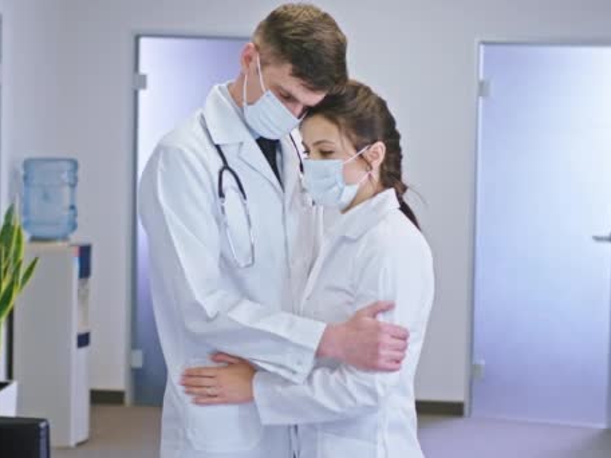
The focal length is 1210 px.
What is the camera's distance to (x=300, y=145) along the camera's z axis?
2466 mm

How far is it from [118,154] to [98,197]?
24 cm

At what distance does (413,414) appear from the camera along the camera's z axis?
2155 millimetres

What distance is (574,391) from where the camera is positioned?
242 inches

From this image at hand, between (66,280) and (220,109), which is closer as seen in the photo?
(220,109)

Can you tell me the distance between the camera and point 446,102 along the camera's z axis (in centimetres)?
604

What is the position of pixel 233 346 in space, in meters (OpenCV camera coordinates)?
(-0.12, 0.20, 2.04)

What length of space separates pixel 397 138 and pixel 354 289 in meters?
0.35

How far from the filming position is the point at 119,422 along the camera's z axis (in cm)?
571

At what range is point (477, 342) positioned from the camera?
20.3 feet

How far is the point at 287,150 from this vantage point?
2.35 meters

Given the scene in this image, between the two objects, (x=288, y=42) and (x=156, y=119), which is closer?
(x=288, y=42)

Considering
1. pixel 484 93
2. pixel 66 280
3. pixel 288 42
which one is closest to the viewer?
pixel 288 42

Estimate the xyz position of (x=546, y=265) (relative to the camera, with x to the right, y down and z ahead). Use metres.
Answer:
(1.21, 0.19, 6.13)

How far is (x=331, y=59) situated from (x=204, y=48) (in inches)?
160

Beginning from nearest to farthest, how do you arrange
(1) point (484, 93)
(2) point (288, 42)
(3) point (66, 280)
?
(2) point (288, 42), (3) point (66, 280), (1) point (484, 93)

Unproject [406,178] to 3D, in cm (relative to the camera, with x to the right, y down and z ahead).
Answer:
(50, -25, 602)

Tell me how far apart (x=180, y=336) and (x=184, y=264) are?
152 mm

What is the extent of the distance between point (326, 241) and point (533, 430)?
3927mm

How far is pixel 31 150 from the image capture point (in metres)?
5.58

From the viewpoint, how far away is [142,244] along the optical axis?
6.11 m

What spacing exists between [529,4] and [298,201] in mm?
3977

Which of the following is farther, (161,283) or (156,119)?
(156,119)
